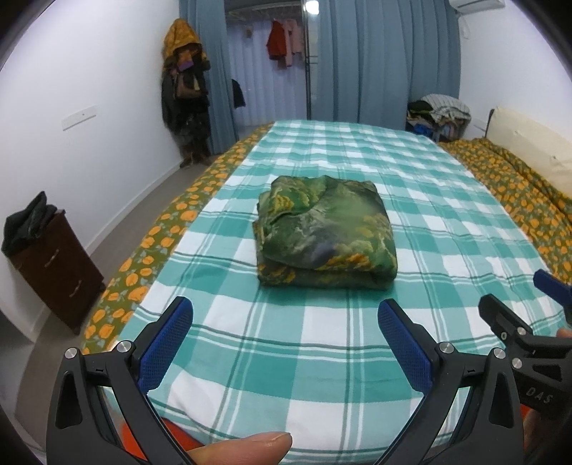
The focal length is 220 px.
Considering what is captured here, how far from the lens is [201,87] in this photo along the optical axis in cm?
168.2

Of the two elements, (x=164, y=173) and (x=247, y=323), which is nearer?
(x=247, y=323)

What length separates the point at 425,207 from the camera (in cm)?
62.6

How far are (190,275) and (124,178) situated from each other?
1.712 meters

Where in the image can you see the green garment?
(323, 233)

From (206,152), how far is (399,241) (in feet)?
7.643

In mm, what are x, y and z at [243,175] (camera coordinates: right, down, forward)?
(-154, -228, 800)

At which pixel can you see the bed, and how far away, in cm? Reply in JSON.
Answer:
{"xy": [447, 200], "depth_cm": 66.7}

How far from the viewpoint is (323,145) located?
106.5cm

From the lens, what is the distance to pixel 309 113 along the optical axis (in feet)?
7.354

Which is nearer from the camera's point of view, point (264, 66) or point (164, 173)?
point (164, 173)

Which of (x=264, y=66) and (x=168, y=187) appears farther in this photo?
(x=264, y=66)

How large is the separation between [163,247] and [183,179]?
1.836 metres

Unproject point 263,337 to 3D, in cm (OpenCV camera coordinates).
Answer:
(-3.6, 16.6, 33.8)

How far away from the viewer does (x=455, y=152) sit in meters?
1.131

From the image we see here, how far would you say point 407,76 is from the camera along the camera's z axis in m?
1.542

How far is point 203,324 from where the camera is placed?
13.85 inches

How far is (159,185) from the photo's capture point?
78.48 inches

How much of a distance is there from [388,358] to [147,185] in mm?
2263
